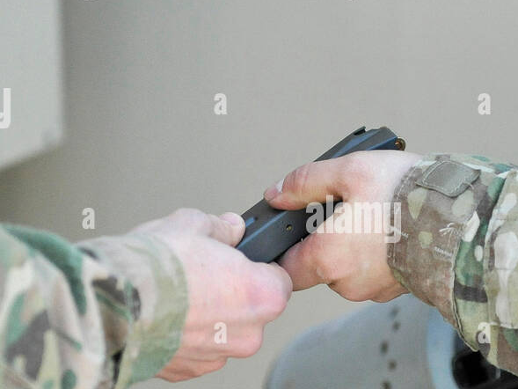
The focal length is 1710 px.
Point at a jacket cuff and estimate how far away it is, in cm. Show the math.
Position in the image: (440, 225)
Edges: (426, 301), (453, 155)
Apparent size = √((453 − 426)² + (301 − 155)²) = 148 px
Actual size ≈ 10.1 cm
Depth = focal length × actual size / apparent size = 1710 × 10.1 / 148 = 116.7 cm
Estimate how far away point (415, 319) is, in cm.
134.6
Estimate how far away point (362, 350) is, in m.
1.385
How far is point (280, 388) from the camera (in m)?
1.454
